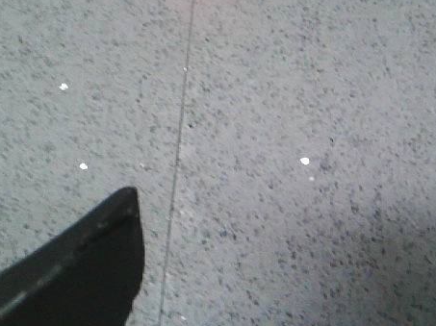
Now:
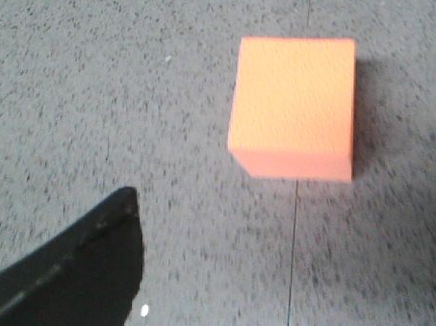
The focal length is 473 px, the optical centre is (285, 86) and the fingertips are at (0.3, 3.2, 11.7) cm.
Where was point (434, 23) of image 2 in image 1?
out of view
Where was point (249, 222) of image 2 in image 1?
[154, 17]
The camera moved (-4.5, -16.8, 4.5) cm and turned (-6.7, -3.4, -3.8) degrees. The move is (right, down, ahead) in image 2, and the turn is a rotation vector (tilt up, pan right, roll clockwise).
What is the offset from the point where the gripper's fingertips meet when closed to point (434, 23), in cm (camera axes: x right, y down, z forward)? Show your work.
Same point in image 1: out of view, so can't triangulate
Estimated depth ≈ 30.9 cm
Right of the camera = (x - centre x) × depth / focal length = (434 - 285) × 30.9 / 473 = 9.7 cm
Down from the camera = (y - centre y) × depth / focal length = (23 - 86) × 30.9 / 473 = -4.1 cm
Offset = (right, down, depth) - fingertips = (9.7, -4.1, 30.9) - (0.3, 3.2, 11.7) = (9.4, -7.3, 19.2) cm
Is that point where the fingertips would close? no
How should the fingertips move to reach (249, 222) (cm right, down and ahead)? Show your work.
Same point in image 1: (154, 17)
Lens distortion: small
Corrected for the turn = (154, 17) rotated by (6.7, 3.4, 3.8) degrees = (188, -47)
Shift in y = -47 - 222 = -269 px
Pixels from centre = -47 - 86 = -133 px
Depth = (focal length × move down - pixels from centre × move ahead) / shift = (473 × (-16.8) - (-133) × 4.5) / (-269) = (-7946.4 - (-598.5)) / (-269) = -7347.9 / (-269) = 27.3 cm
Right of the camera = (x - centre x) × depth / focal length = (249 - 285) × 27.3 / 473 = -2.1 cm
Down from the camera = (y - centre y) × depth / focal length = (222 - 86) × 27.3 / 473 = 7.8 cm
Offset = (right, down, depth) - fingertips = (-2.1, 7.8, 27.3) - (0.3, 3.2, 11.7) = (-2.4, 4.6, 15.6) cm
Is that point where the fingertips would close? no
